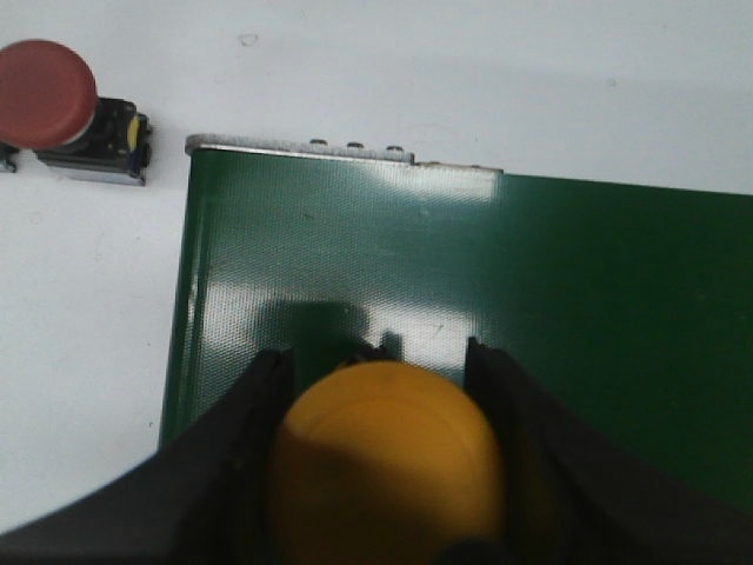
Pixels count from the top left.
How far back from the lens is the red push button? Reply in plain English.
The image puts the red push button at a depth of 0.194 meters.
